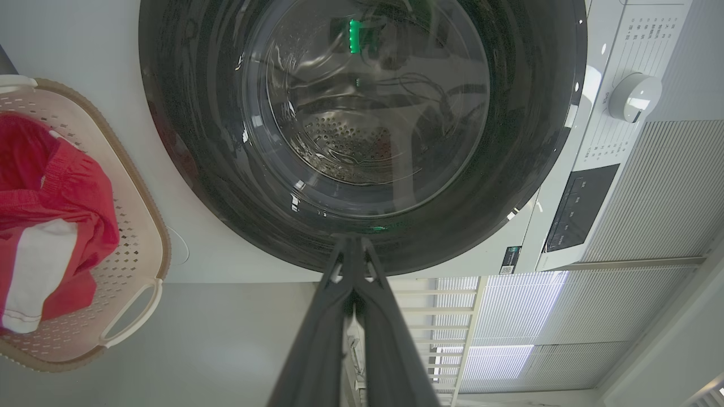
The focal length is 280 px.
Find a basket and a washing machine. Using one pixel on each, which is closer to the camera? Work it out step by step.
Basket: at (69, 341), depth ≈ 30.6 cm
Washing machine: at (378, 119), depth ≈ 38.7 cm
Depths: 30.6 < 38.7
Closer: basket
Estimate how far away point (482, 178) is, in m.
0.367
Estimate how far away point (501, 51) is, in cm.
29.4
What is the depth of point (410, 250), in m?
0.417
